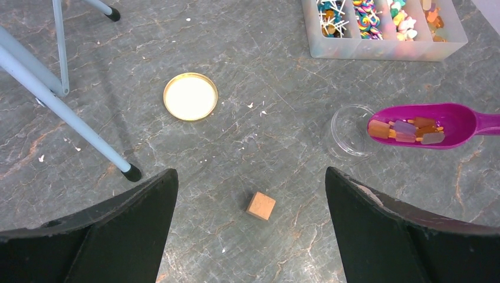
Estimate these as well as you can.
Measured across, the small wooden cube comes to 32 mm.
Of the magenta scoop and the round gold lid, the more remote from the camera is the round gold lid.
The physical width of the round gold lid comes out to 86 mm.
The direct distance between the round gold lid located at (190, 92) and the magenta scoop located at (464, 123) works out to 382 mm.
The scene depth at the small wooden cube is 350 mm.
